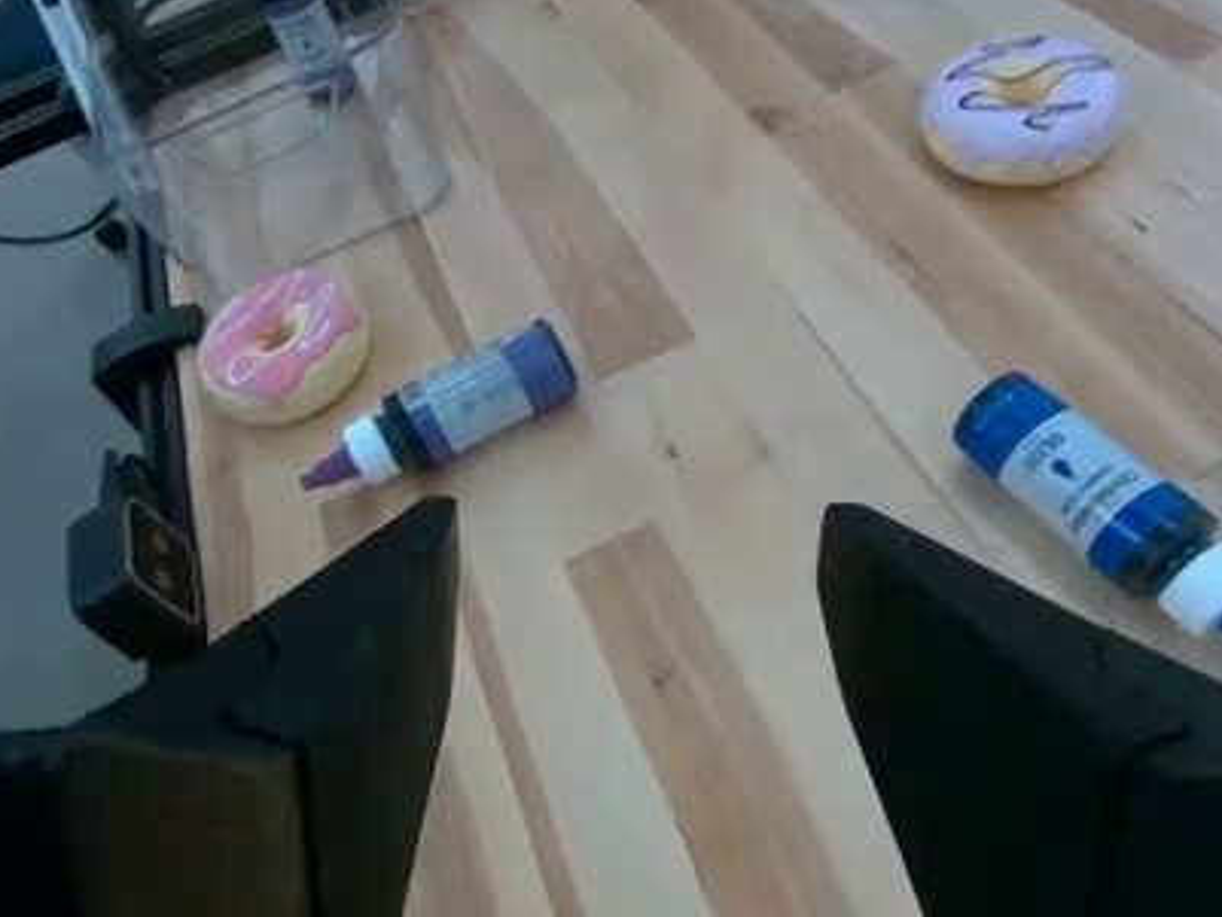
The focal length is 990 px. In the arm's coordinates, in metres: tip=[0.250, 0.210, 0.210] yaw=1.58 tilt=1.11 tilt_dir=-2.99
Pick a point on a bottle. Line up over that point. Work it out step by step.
Bottle: pixel (1107, 504)
Where the gripper would land: below the picture
Offset right in the picture: about 0.111 m
Offset up in the picture: about 0.112 m
Picture right, in the arm's axes = (cos(yaw), sin(yaw)) = (cos(1.58), sin(1.58)) = (-0.009, 1.000)
Picture up, in the arm's axes = (-sin(yaw), cos(yaw)) = (-1.000, -0.009)
Move = offset right * picture right + offset up * picture up = 0.111 * (-0.009, 1.000) + 0.112 * (-1.000, -0.009) = (-0.113, 0.110) m
Goal = tip + move = (0.250, 0.210) + (-0.113, 0.110) = (0.137, 0.320) m
Distance to move = sqrt((-0.113)^2 + 0.110^2) = 0.158 m
Already lined up (within 0.02 m)? 0.158 >= 0.02, so no
